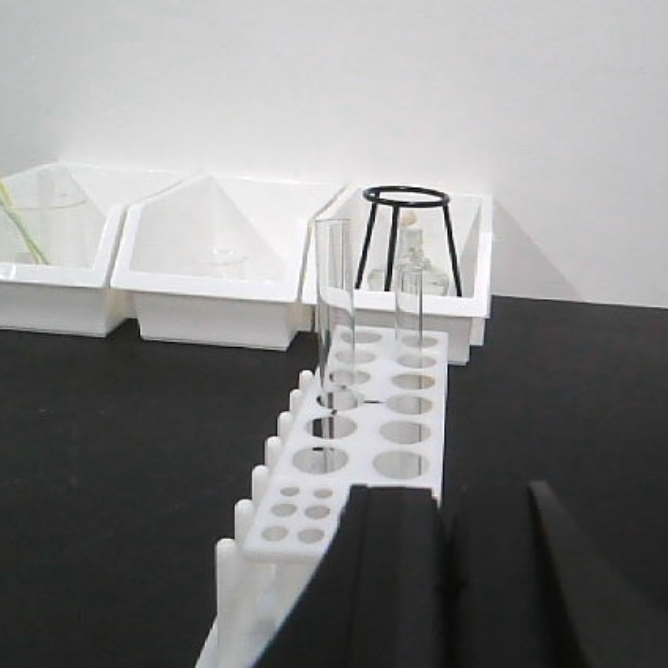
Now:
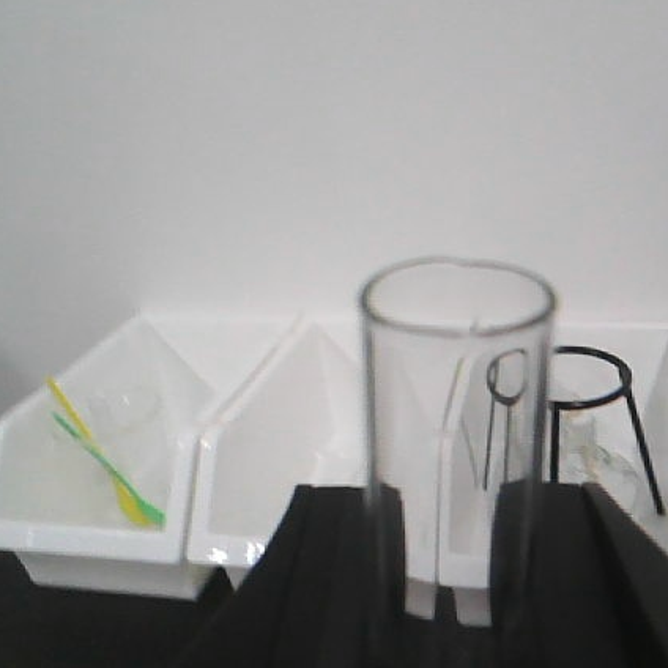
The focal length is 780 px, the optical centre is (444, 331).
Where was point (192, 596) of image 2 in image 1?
[103, 333]
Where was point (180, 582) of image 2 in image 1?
[96, 318]
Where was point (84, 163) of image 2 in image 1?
[29, 21]
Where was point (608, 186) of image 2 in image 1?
[443, 85]
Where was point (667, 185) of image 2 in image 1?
[482, 88]
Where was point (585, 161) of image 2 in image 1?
[427, 64]
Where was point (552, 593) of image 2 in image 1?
on the gripper
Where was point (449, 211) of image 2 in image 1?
[326, 93]
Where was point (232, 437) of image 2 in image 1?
[150, 214]
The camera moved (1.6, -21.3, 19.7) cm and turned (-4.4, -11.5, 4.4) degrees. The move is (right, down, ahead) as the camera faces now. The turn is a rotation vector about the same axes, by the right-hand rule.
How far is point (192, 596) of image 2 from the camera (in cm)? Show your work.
In image 1: (103, 333)
Lens distortion: small
Without the rotation = (103, 333) rotated by (4.4, 11.5, -4.4) degrees = (275, 293)
Disparity in y = 293 - 596 = -303 px
Pixels from centre = 293 - 331 = -38 px
Depth = (focal length * move down - pixels from centre * move ahead) / disparity = (780 * (-21.3) - (-38) * 19.7) / (-303) = (-16614 - (-748.6)) / (-303) = -15865.4 / (-303) = 52.4 cm
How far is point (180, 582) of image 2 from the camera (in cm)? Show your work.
In image 1: (96, 318)
Lens distortion: small
Without the rotation = (96, 318) rotated by (4.4, 11.5, -4.4) degrees = (267, 280)
Disparity in y = 280 - 582 = -302 px
Pixels from centre = 280 - 331 = -51 px
Depth = (focal length * move down - pixels from centre * move ahead) / disparity = (780 * (-21.3) - (-51) * 19.7) / (-302) = (-16614 - (-1004.7)) / (-302) = -15609.3 / (-302) = 51.7 cm
